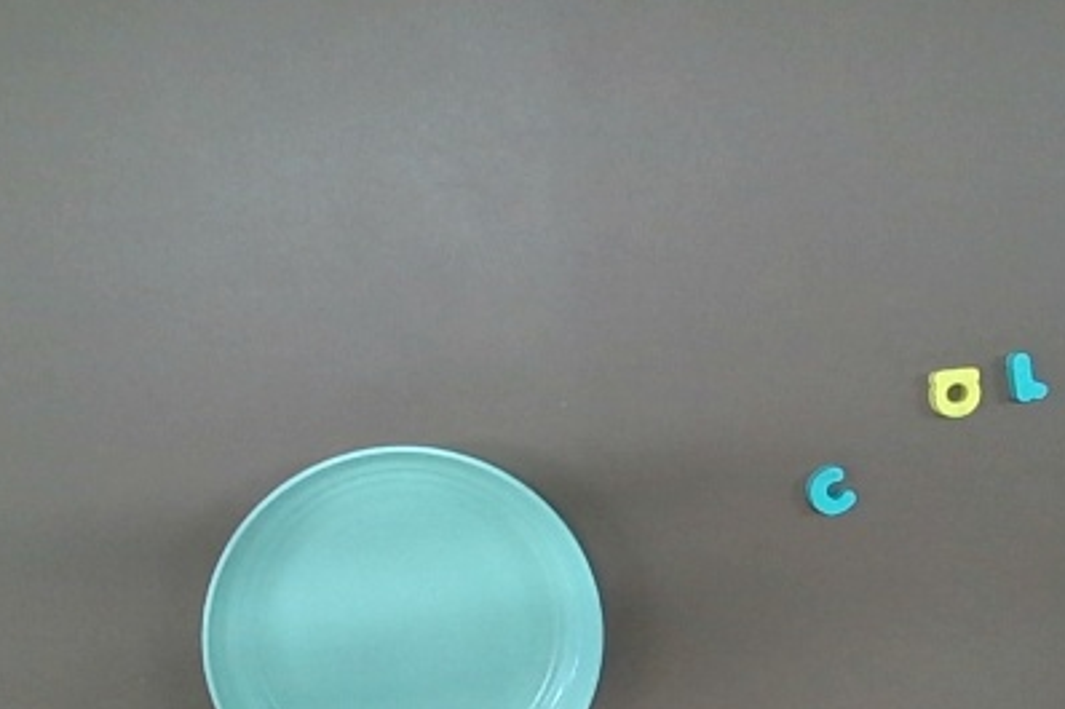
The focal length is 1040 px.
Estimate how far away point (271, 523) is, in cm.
51.2
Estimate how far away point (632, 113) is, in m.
0.51
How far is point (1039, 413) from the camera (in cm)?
54.2
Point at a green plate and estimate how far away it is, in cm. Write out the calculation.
Location: (402, 619)
Edge pixels: (204, 638), (600, 638)
Apparent size = 600 - 204 = 396 px
Physical size: about 19.7 cm
Depth = focal length * physical size / apparent size = 1040 * 19.7 / 396 = 51.7 cm
